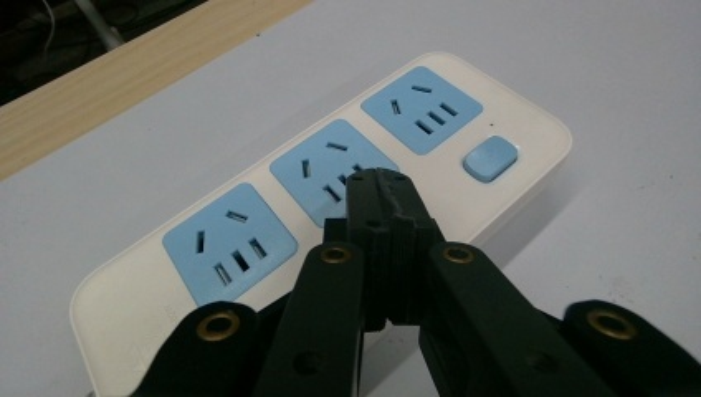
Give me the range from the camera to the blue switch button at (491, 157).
about 0.120m
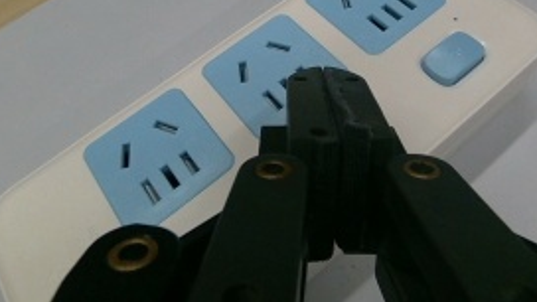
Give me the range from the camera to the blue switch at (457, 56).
about 0.125m
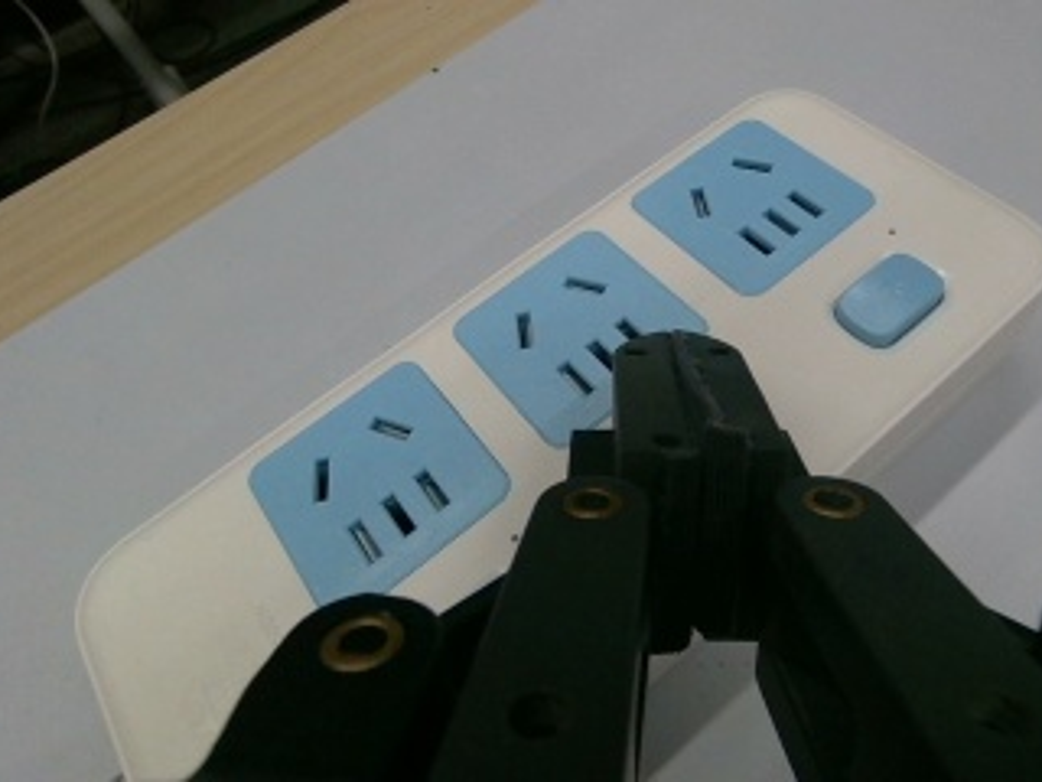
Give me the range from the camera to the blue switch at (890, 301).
about 0.117m
